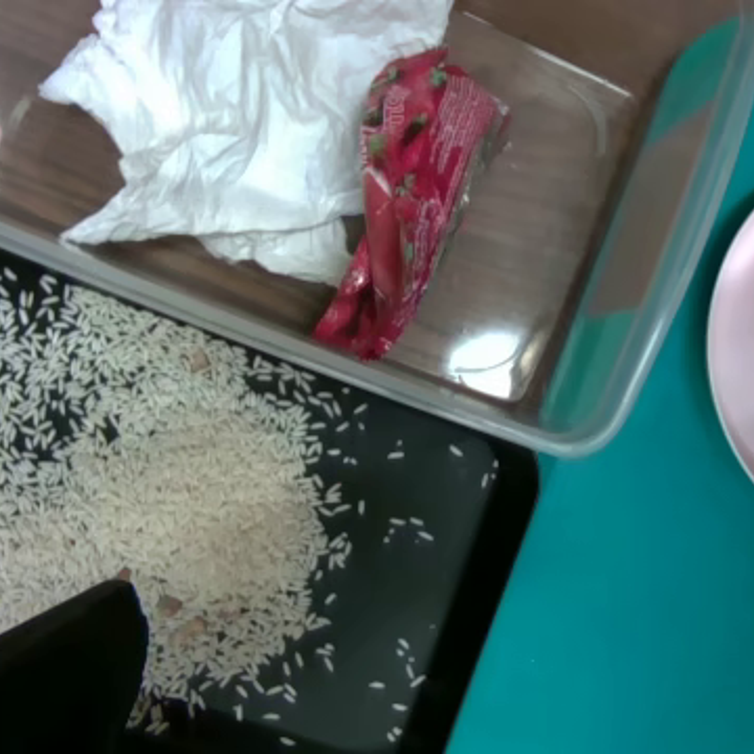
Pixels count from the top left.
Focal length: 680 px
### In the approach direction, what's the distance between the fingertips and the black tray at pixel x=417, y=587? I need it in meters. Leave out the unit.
0.159

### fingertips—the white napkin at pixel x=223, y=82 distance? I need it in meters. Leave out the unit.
0.240

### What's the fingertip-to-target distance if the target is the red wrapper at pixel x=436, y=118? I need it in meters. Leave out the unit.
0.215

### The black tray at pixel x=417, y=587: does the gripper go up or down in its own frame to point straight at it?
down

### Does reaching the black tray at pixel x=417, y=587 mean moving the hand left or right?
left

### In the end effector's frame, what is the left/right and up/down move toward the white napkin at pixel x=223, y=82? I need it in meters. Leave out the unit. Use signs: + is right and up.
[-0.096, 0.060]

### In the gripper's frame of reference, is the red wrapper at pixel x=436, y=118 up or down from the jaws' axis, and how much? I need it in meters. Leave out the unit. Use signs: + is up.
0.047

